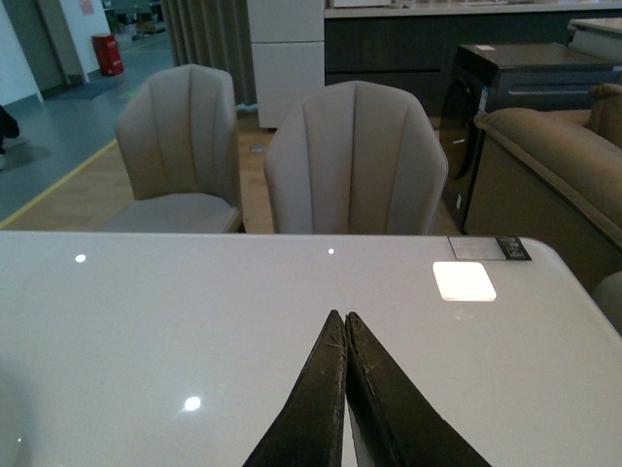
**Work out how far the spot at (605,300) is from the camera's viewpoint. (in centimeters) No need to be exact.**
63cm, roughly.

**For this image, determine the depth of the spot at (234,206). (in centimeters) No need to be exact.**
Roughly 149cm.

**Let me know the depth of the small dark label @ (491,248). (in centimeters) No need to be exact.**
Somewhere near 75cm.

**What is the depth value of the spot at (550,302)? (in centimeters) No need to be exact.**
About 62cm.

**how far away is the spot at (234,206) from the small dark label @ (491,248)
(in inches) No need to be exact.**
I get 39in.

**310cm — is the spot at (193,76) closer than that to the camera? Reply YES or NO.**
YES

